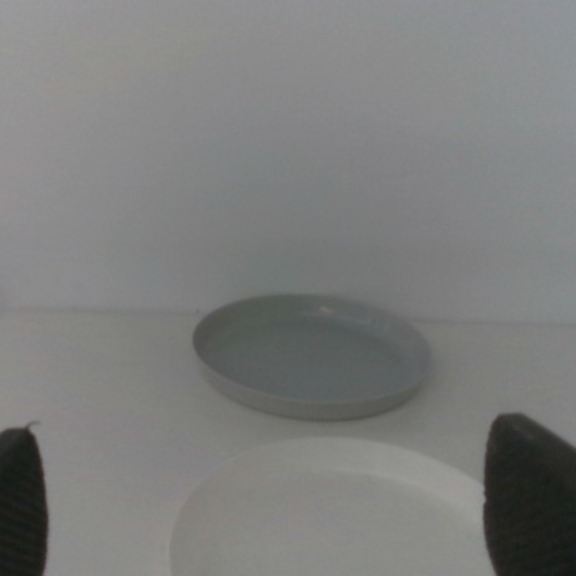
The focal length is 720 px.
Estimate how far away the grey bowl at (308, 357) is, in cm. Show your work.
True size ≈ 17.9 cm
Edges: (199, 357), (429, 357)
Size in pixels = 429 − 199 = 230 px
Depth = focal length × true size ÷ size in pixels = 720 × 17.9 ÷ 230 = 56.0 cm
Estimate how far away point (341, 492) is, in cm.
42.4
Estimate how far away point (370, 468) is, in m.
0.444
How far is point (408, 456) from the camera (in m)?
0.439
